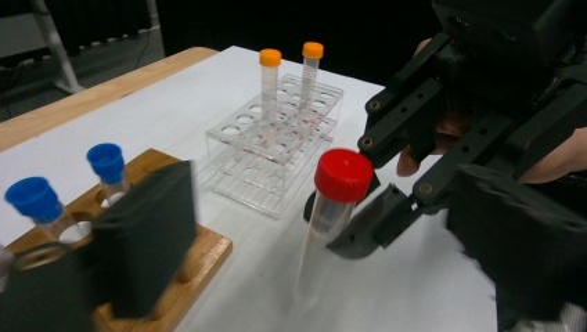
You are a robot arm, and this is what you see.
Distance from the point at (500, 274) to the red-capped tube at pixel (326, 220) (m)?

0.064

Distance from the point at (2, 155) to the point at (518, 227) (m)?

0.444

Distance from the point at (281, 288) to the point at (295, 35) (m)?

0.957

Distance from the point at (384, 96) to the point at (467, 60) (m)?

0.041

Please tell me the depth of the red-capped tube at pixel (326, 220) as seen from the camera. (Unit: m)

0.125

